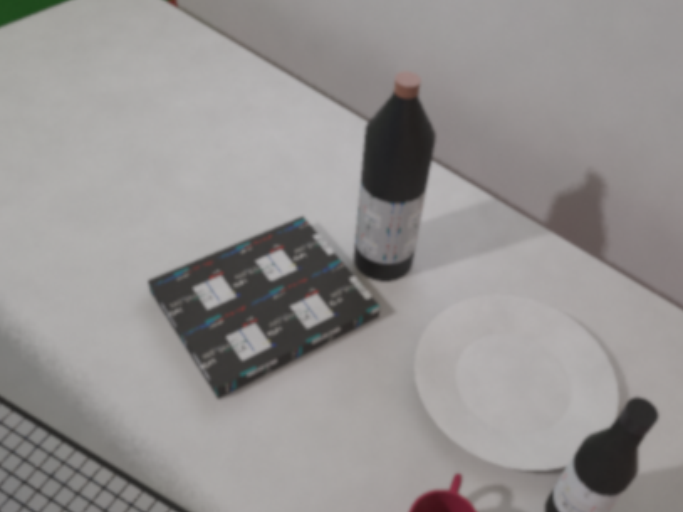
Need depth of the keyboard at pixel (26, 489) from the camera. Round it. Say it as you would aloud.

eighty centimetres

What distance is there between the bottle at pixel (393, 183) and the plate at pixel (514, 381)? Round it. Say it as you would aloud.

thirty centimetres

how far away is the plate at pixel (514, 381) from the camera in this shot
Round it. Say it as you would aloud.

ninety-three centimetres

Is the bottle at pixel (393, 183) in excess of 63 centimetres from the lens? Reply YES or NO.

YES

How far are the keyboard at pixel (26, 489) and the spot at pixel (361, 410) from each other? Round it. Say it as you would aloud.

thirty-eight centimetres

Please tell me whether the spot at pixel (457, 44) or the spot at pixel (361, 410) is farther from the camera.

the spot at pixel (457, 44)

